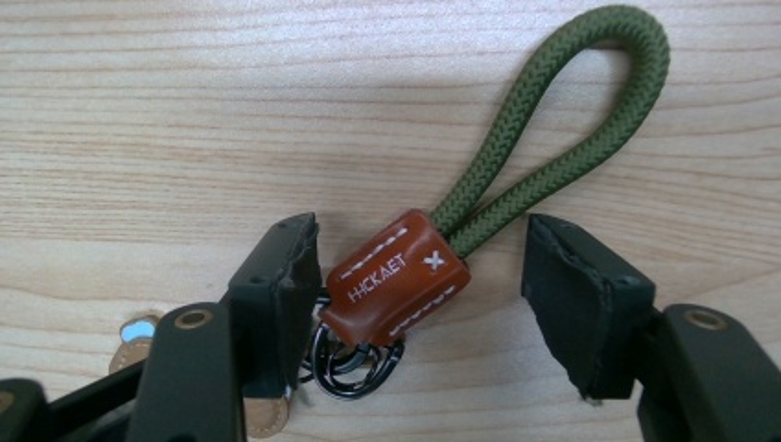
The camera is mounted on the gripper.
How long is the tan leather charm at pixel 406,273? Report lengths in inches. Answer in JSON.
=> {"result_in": 1.3}
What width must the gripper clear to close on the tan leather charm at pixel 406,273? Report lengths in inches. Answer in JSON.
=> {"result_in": 0.9}
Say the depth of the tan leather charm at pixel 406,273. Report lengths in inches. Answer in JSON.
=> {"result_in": 3.7}
